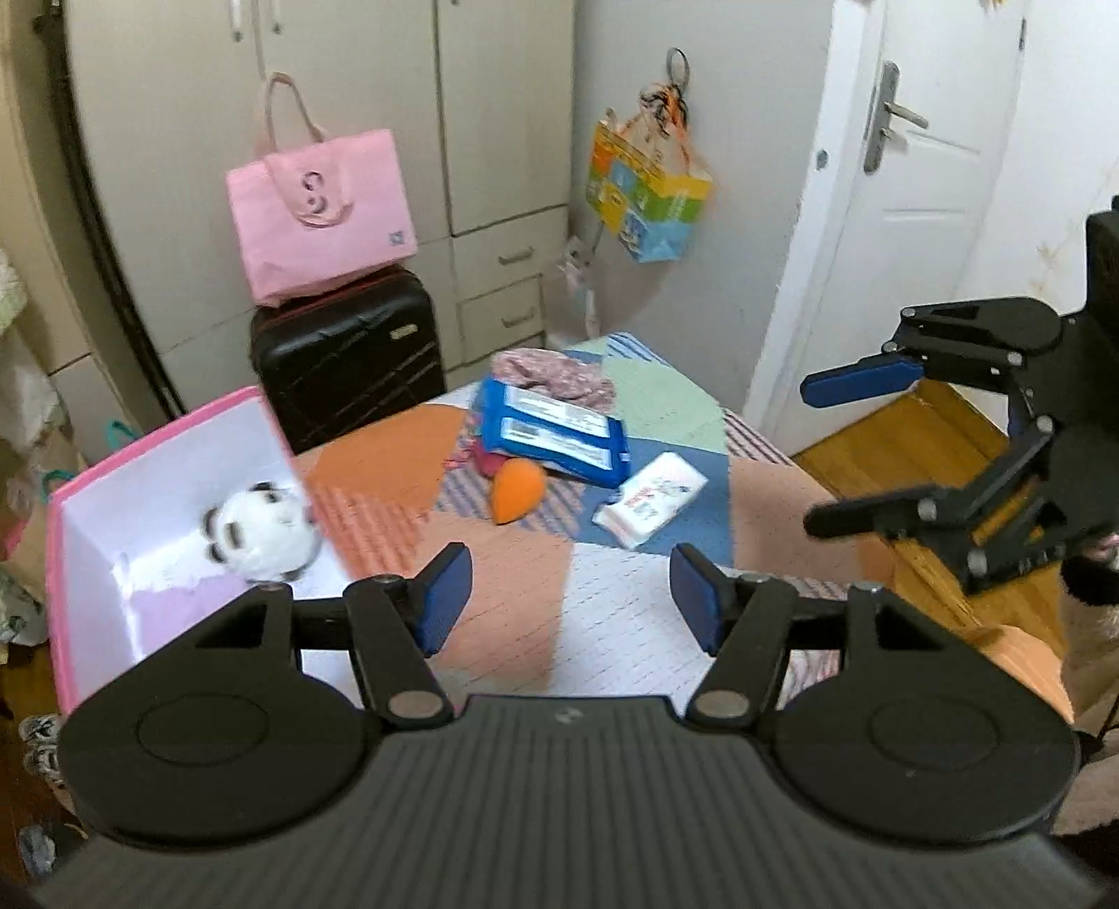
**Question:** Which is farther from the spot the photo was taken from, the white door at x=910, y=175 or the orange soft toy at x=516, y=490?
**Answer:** The white door

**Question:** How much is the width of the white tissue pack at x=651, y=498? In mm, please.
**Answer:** 45 millimetres

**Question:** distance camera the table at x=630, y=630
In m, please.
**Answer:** 0.333 metres

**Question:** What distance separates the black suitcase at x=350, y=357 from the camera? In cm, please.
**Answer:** 86.1 centimetres

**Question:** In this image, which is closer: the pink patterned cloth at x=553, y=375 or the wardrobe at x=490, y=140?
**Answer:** The pink patterned cloth

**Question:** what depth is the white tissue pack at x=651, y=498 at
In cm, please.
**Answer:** 38.7 centimetres

